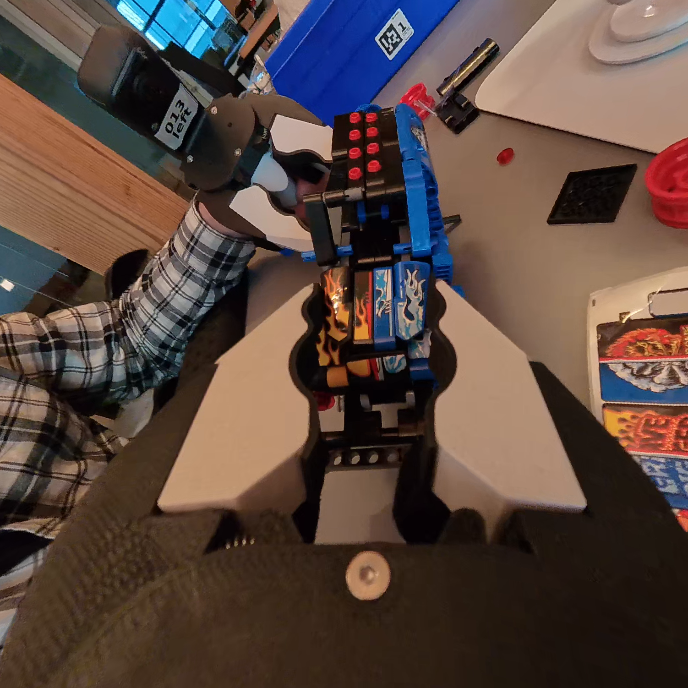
Question: What distance separates the model at (376, 175) from the camera?
[A] 3.2 inches [B] 6.1 inches
Answer: B

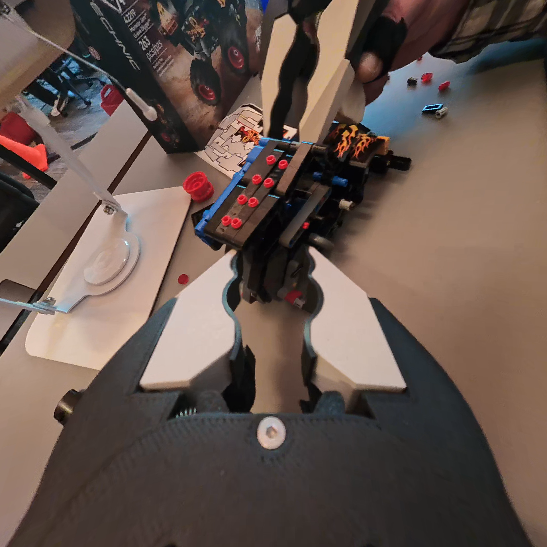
Question: What distance separates the half-built truck at (275, 201) from the camera?
[A] 7.7 inches [B] 5.1 inches
Answer: B

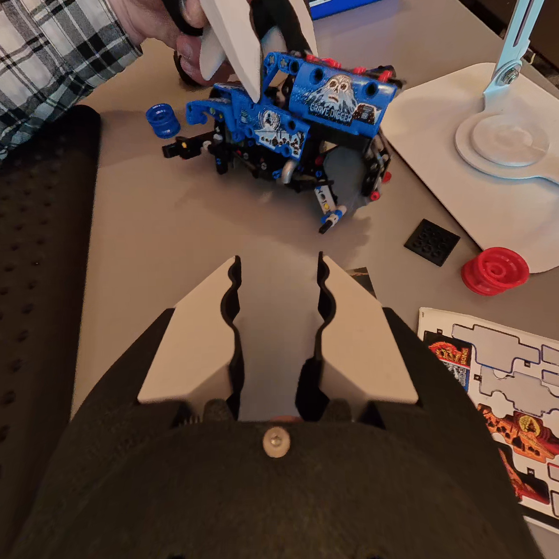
Question: What distance separates the truck at (302, 121) from the camera?
[A] 5.8 inches [B] 21.9 inches [C] 9.1 inches [D] 14.1 inches
Answer: A

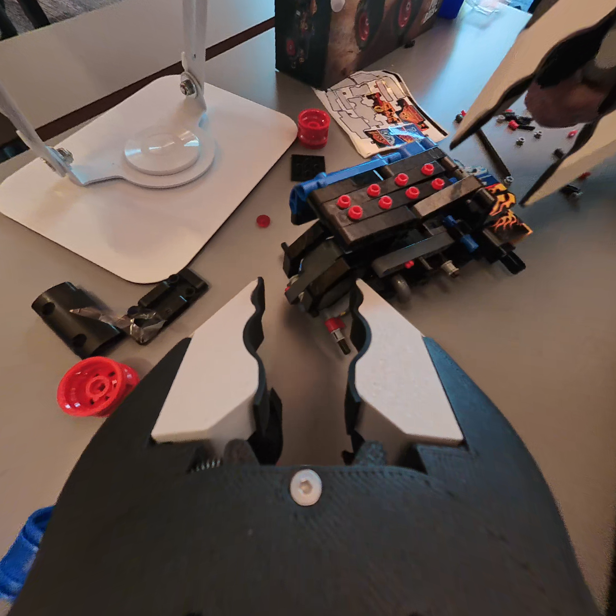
Question: What distance separates the small red stud at (263, 220) from the camera?
[A] 4.1 inches [B] 8.4 inches
Answer: B

